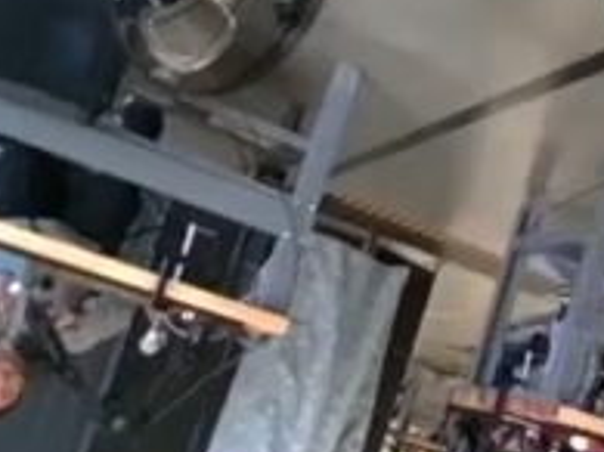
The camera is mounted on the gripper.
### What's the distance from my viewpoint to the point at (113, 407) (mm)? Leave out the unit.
3363

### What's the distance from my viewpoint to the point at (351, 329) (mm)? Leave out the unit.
4841

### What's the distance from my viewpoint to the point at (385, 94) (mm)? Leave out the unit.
3200

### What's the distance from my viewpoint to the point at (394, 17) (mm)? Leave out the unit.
2612

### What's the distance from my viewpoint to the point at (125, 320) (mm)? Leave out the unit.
3255

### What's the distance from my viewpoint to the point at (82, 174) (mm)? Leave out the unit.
3074

